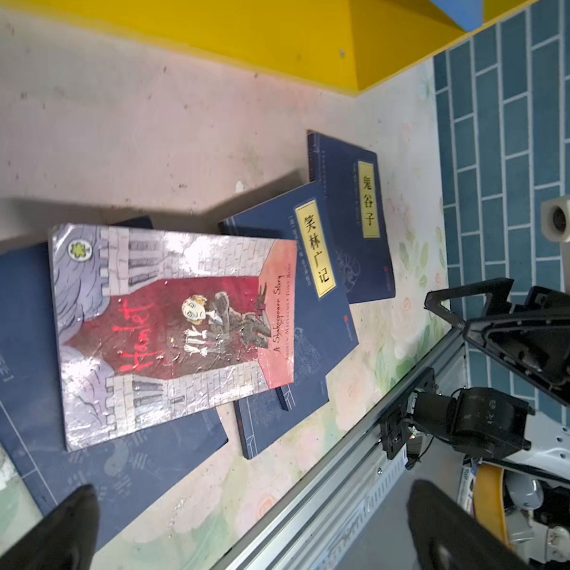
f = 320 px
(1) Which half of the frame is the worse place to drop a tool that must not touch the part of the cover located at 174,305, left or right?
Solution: left
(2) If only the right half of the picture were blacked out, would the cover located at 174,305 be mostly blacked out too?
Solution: no
